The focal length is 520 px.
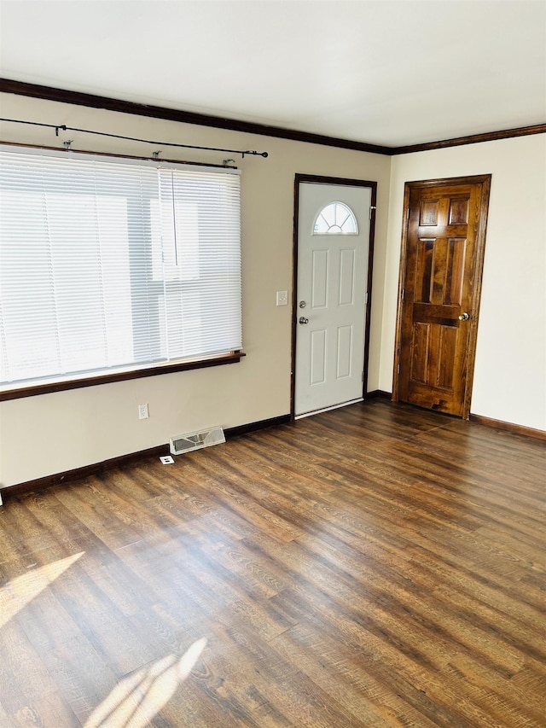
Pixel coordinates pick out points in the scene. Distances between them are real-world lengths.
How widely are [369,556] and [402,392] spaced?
288 cm

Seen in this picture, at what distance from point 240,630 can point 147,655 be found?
39 centimetres

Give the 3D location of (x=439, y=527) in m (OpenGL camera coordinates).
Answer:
(0.98, -0.96, -3.04)

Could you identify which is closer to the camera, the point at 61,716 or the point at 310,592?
the point at 61,716

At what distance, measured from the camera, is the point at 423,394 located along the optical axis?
520 cm

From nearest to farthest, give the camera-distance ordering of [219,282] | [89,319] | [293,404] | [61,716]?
[61,716]
[89,319]
[219,282]
[293,404]

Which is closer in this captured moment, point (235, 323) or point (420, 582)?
point (420, 582)

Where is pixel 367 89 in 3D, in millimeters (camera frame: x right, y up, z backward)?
(553, 1610, -3035)

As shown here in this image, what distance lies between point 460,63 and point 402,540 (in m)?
2.53

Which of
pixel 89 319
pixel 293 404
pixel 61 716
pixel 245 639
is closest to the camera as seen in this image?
pixel 61 716

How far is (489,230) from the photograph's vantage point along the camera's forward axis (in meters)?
4.48

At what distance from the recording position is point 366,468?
3844mm

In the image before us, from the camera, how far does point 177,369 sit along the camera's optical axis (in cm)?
395

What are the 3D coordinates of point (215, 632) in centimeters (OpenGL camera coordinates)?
(-25, -114, -220)

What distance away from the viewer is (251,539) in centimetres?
290

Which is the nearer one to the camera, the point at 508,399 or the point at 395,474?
the point at 395,474

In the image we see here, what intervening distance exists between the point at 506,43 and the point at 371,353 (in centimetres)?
338

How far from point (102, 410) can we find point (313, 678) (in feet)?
7.64

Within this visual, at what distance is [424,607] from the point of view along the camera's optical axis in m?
2.36

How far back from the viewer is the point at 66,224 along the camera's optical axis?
10.6ft

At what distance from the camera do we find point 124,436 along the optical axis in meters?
3.81

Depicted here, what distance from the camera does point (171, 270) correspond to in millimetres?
3771

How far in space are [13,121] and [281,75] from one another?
1575 mm
